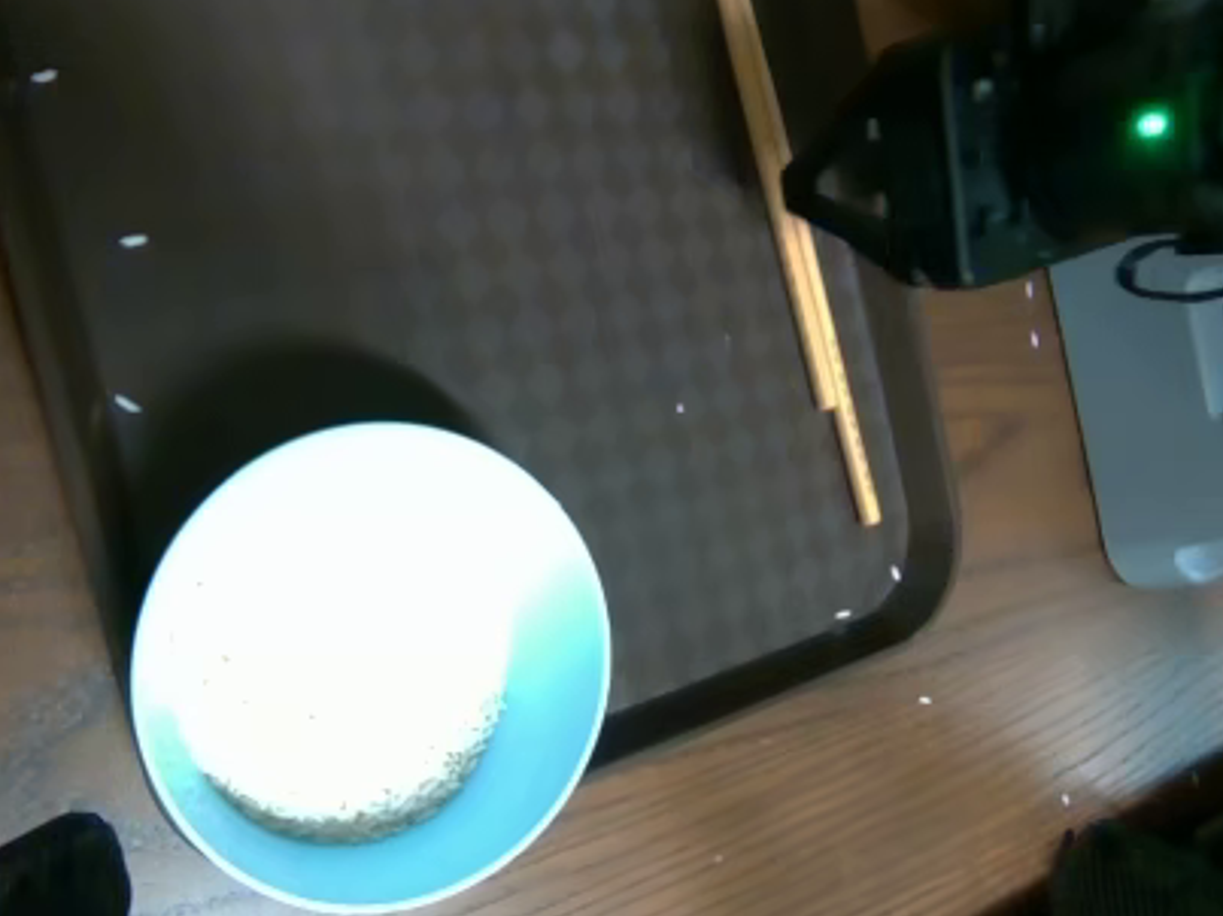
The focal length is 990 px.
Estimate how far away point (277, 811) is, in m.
0.26
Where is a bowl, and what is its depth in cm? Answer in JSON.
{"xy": [380, 535], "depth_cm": 27.2}
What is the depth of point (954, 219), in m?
0.26
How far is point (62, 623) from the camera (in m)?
0.25
